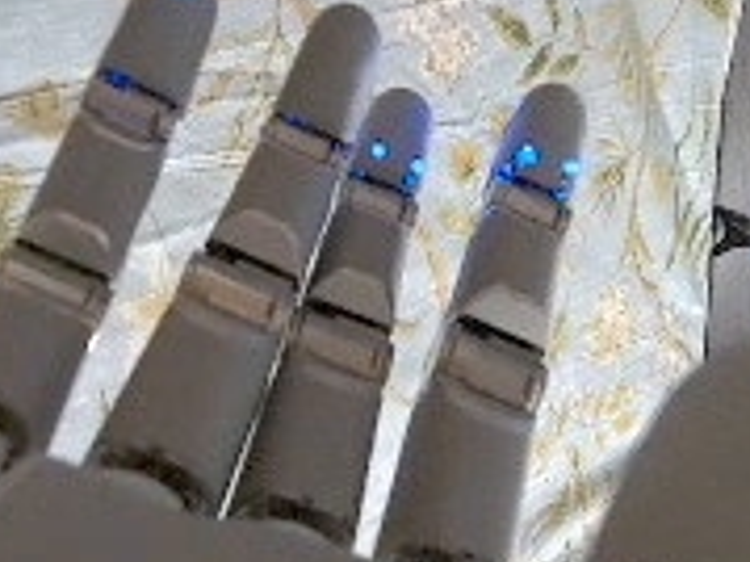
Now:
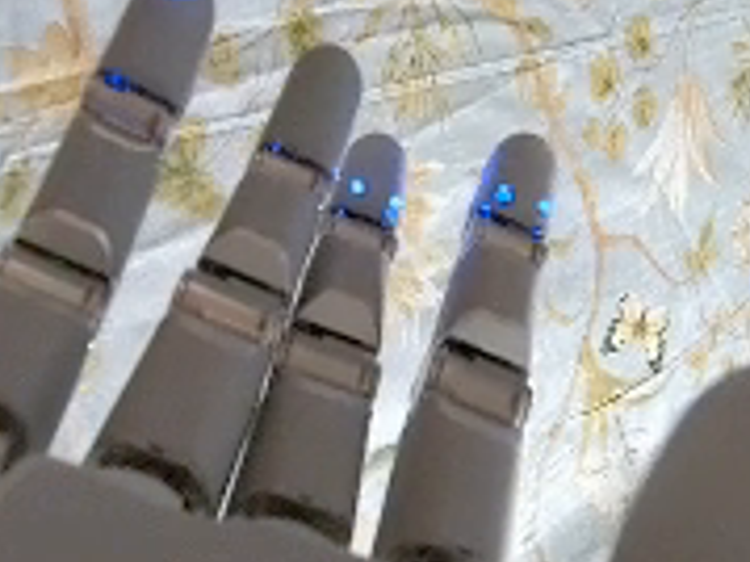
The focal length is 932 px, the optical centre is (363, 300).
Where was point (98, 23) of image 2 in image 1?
out of view
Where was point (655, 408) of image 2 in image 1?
hidden
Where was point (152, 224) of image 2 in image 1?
out of view
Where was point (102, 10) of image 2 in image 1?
out of view
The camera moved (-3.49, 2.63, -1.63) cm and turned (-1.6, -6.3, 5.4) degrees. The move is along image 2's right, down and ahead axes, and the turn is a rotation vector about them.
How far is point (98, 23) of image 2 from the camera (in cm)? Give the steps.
Same point in image 1: out of view, so can't triangulate
Estimated depth ≈ 39.9 cm
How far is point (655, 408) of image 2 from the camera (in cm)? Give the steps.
Same point in image 1: hidden, so can't triangulate
Estimated depth ≈ 73.2 cm
